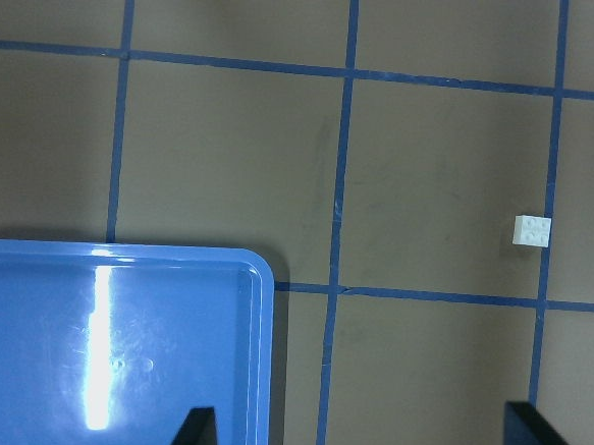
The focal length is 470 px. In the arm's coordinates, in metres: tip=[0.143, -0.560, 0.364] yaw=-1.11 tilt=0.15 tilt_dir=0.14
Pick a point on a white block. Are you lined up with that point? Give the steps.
White block: pixel (531, 229)
Going straight down, the gripper lands at: (319, 308)
Offset right in the image: about 0.236 m
Offset up in the image: about 0.083 m
Image right, in the arm's axes = (cos(yaw), sin(yaw)) = (cos(-1.11), sin(-1.11)) = (0.445, -0.896)
Image up, in the arm's axes = (-sin(yaw), cos(yaw)) = (0.896, 0.445)
Move = offset right * image right + offset up * image up = 0.236 * (0.445, -0.896) + 0.083 * (0.896, 0.445) = (0.179, -0.175) m
Target = tip + move = (0.143, -0.560) + (0.179, -0.175) = (0.322, -0.735) m
Length of the move = sqrt(0.179^2 + (-0.175)^2) = 0.250 m
Lined up (within 0.02 m)? 0.250 >= 0.02, so no
